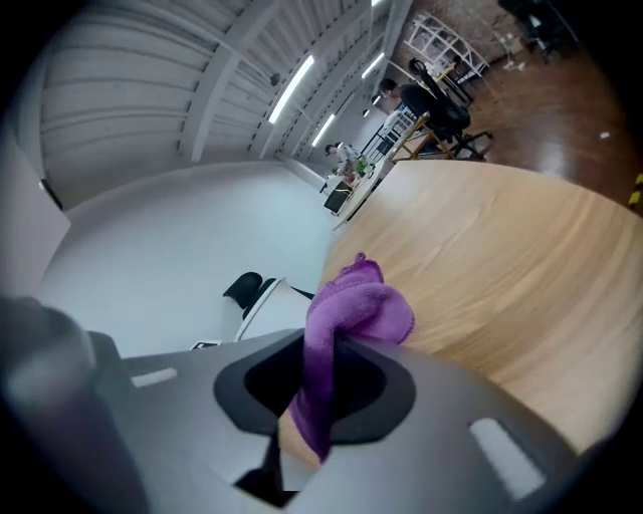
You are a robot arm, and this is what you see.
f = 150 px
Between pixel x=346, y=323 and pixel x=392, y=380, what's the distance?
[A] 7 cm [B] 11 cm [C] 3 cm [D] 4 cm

D

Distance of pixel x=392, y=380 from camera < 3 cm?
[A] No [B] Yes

A

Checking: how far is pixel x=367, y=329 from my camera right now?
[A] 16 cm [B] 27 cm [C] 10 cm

C

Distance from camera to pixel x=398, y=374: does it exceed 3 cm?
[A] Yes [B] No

A

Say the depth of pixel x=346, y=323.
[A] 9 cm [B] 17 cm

A

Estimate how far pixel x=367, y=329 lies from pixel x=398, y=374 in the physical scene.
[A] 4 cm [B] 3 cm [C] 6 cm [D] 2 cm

A

